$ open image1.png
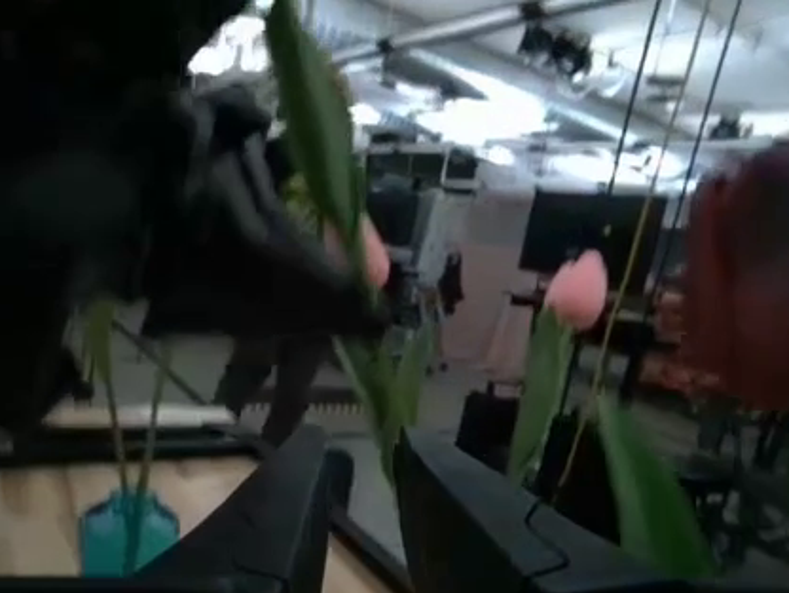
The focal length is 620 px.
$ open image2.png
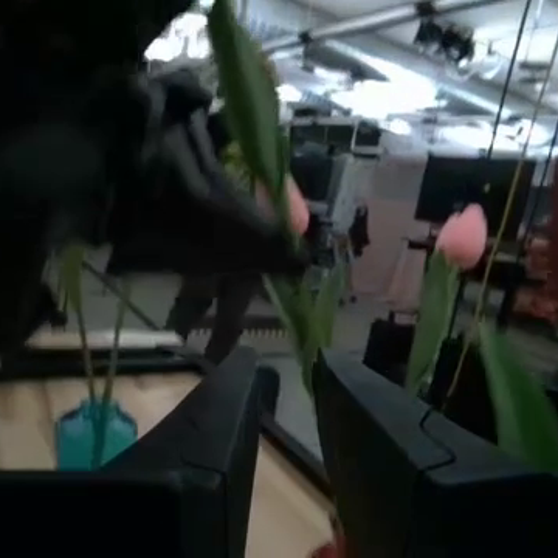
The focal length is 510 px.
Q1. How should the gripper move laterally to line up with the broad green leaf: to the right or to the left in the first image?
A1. right

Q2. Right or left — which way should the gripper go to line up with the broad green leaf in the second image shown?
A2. right

